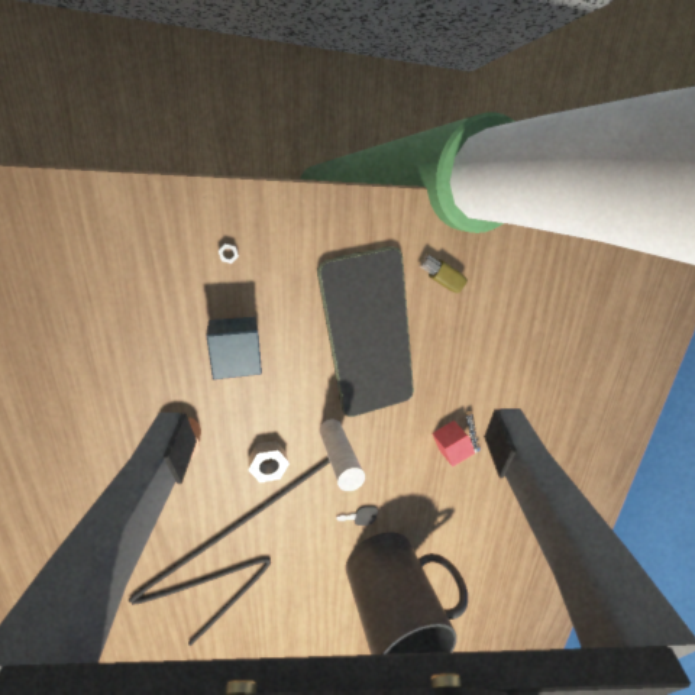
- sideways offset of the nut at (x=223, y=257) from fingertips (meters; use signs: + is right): -0.09
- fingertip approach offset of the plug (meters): 0.22
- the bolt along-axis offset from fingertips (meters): 0.18
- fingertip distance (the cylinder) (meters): 0.21
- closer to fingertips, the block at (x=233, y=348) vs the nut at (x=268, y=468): block
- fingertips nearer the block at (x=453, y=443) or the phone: phone
